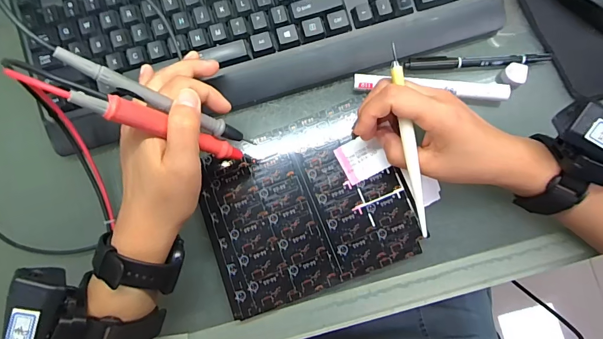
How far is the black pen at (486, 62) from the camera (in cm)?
36.0
